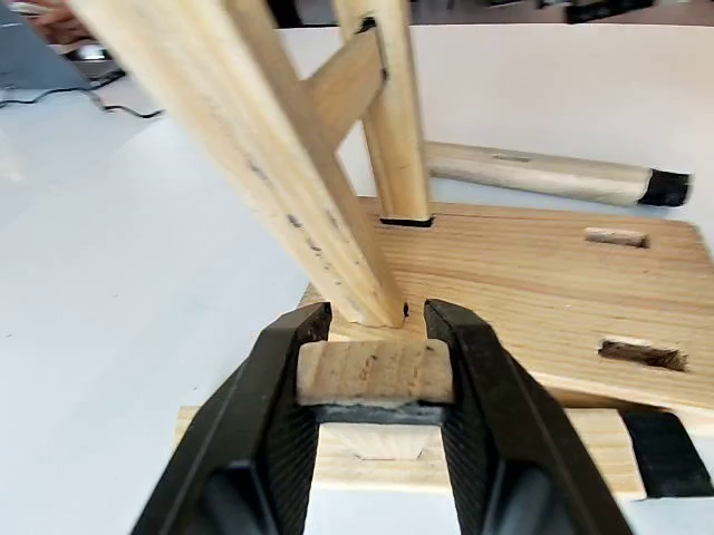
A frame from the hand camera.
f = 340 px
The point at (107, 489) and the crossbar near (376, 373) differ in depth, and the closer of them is the crossbar near (376, 373).
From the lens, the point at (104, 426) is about 18 centimetres away.
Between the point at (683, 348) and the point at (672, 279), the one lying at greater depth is the point at (672, 279).
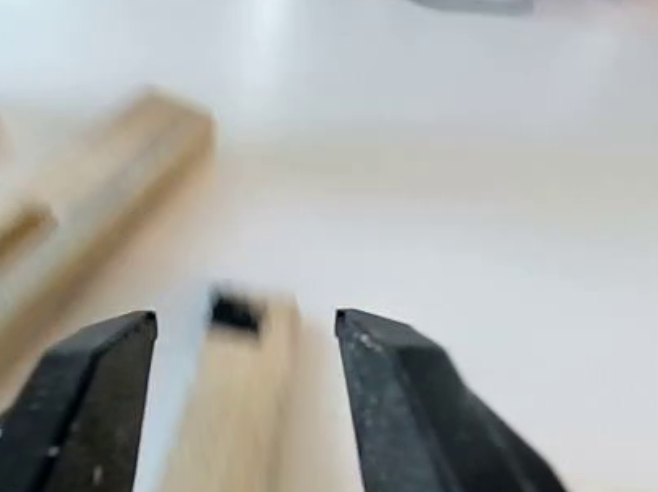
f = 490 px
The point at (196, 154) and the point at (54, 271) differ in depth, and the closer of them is the point at (54, 271).
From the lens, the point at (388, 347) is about 8 centimetres away.
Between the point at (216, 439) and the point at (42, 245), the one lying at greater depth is the point at (42, 245).
